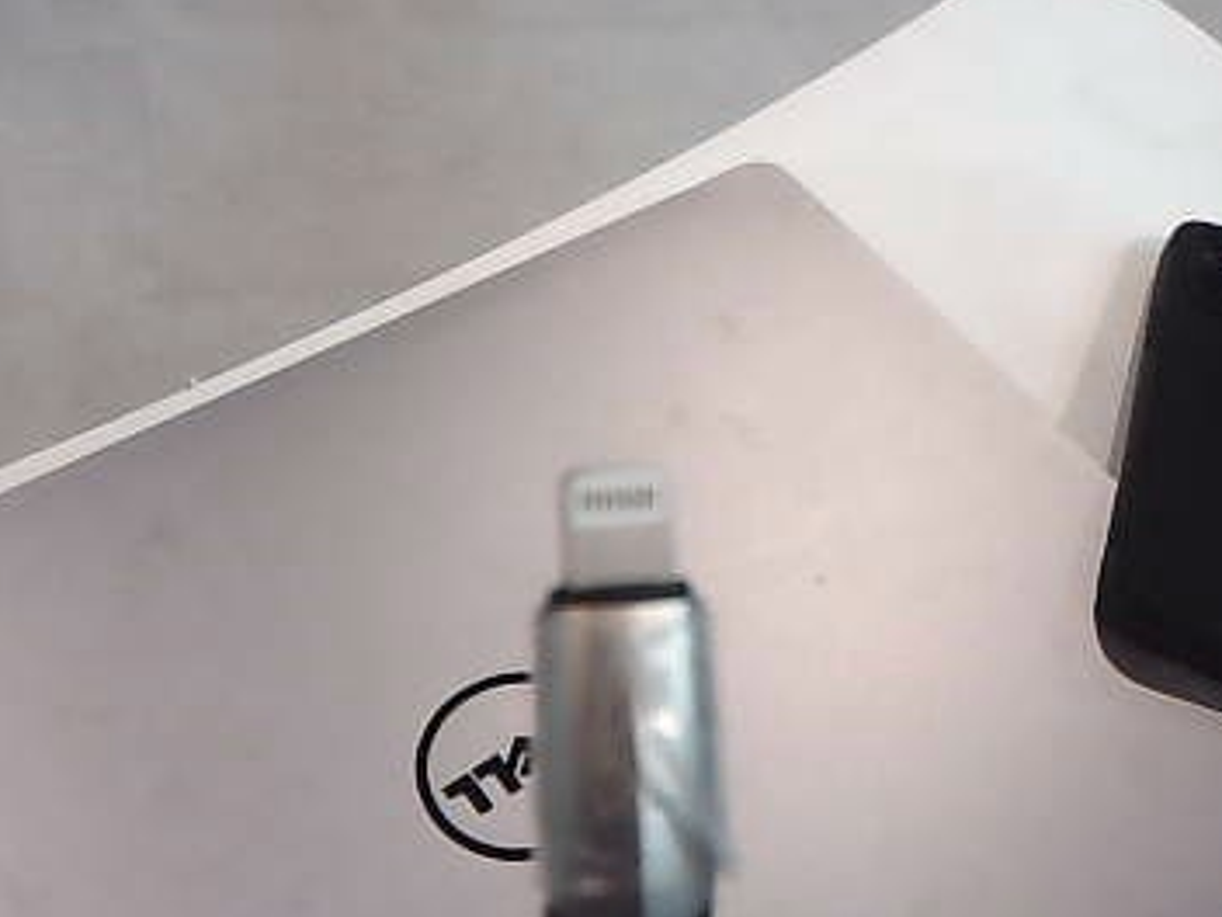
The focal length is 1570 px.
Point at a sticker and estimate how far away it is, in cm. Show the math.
Location: (477, 745)
Edge pixels: (473, 682), (473, 852)
Size in the image = 852 - 682 = 170 px
True size ≈ 3.5 cm
Distance from the camera = focal length * true size / size in the image = 1570 * 3.5 / 170 = 32.3 cm
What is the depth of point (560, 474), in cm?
36.3
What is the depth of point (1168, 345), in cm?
42.3
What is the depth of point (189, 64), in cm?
145.2
